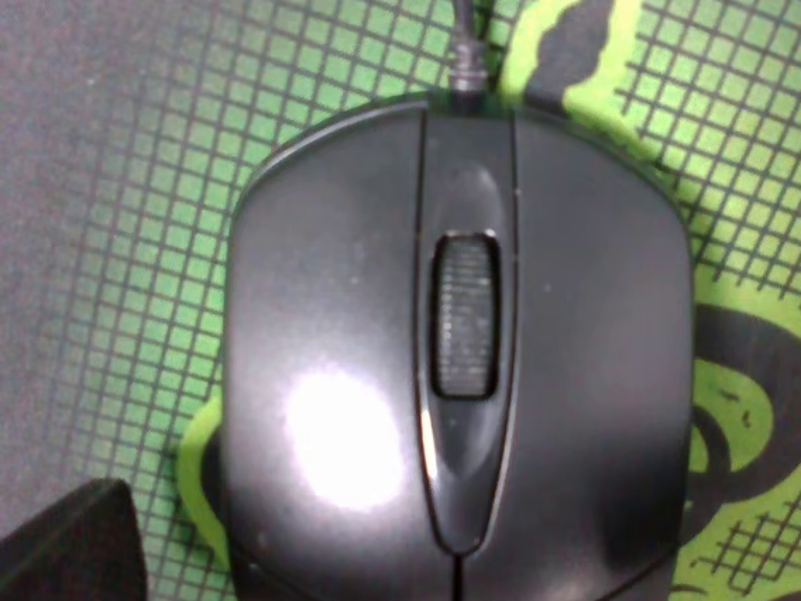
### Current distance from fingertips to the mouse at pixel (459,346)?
37 millimeters

